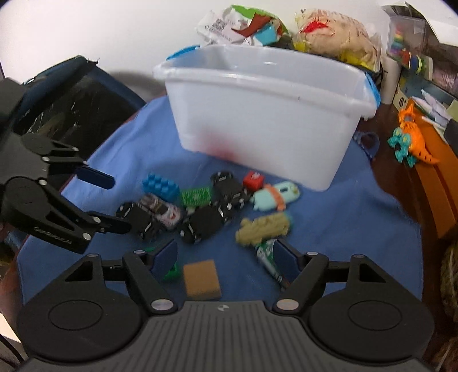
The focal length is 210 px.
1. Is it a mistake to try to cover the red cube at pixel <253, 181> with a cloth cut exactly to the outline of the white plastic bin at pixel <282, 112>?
no
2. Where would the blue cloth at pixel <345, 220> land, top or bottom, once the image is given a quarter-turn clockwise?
bottom
